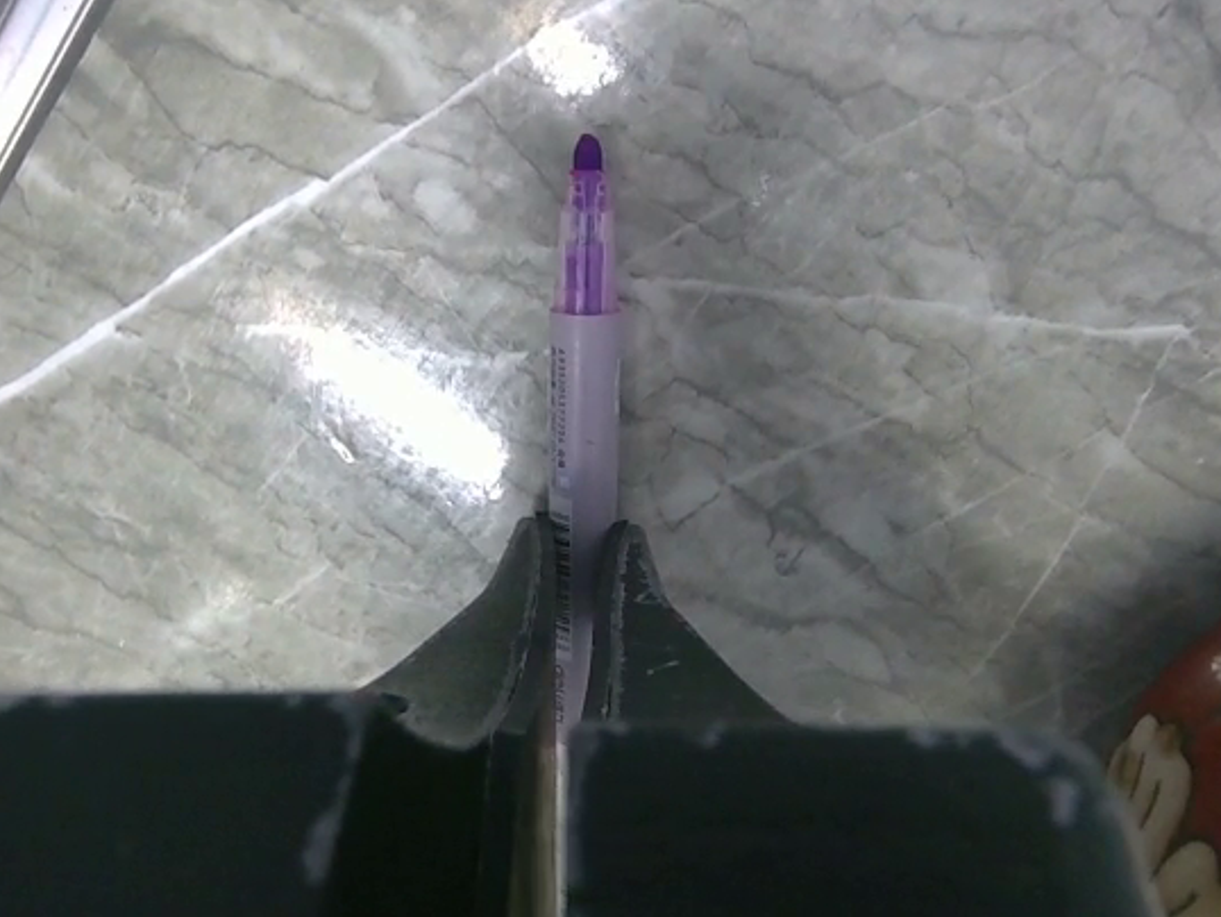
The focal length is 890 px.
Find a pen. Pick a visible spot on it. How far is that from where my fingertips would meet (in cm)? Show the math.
Where the fingertips would meet: pixel (594, 543), depth ~ 14.9 cm
Pen: pixel (584, 296), depth ~ 13.1 cm
Ahead = object depth - fingertip depth = 13.1 - 14.9 = -1.8 cm
Right of the fingertips ~ -0.1 cm
Down from the fingertips ~ -3.8 cm
Distance = sqrt(ahead**2 + right**2 + down**2) = sqrt((-1.8)**2 + (-0.1)**2 + (-3.8)**2) = 4.2 cm
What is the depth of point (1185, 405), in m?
0.143
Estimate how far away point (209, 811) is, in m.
0.031
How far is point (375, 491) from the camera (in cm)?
15.1
